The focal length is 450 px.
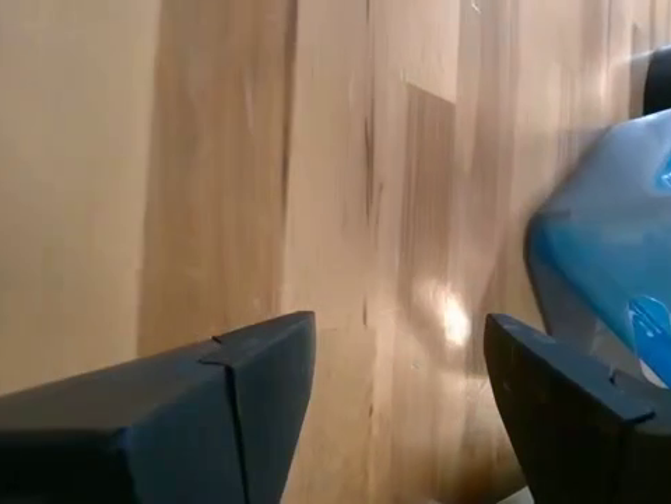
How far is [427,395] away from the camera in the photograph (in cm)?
19.8

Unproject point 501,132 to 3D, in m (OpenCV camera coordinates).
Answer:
(0.089, -0.064, 0.238)

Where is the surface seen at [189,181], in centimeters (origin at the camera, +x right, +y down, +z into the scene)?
(-4.3, -2.1, 13.7)

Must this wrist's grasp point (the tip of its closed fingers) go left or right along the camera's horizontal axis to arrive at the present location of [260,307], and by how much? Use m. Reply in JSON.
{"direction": "left", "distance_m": 0.041}

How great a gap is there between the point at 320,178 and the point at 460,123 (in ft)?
0.29

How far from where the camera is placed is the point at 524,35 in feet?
0.83

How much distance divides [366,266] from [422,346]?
48 millimetres

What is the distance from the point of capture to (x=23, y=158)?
11.3 centimetres

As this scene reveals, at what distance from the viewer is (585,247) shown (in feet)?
0.81

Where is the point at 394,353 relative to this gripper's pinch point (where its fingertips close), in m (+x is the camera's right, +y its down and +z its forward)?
(0.008, 0.023, 0.078)

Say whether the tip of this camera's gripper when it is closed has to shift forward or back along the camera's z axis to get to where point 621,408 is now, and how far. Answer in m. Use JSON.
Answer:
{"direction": "back", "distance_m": 0.049}

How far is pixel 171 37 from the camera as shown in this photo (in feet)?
0.44

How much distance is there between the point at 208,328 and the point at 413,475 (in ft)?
0.38

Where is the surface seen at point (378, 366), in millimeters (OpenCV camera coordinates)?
(17, 45, 180)

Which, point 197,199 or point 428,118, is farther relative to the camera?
point 428,118

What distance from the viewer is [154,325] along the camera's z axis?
0.431 ft

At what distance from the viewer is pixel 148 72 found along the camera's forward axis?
0.13 meters

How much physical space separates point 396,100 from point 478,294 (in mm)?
103

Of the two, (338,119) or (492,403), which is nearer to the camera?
(338,119)

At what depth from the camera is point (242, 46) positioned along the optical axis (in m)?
0.15

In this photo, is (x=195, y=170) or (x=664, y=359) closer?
(x=195, y=170)

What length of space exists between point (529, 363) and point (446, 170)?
0.465 ft

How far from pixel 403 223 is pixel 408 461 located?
4.01 inches

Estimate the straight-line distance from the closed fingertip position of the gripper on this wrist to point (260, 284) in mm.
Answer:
59

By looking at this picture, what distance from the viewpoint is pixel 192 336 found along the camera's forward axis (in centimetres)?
13.7
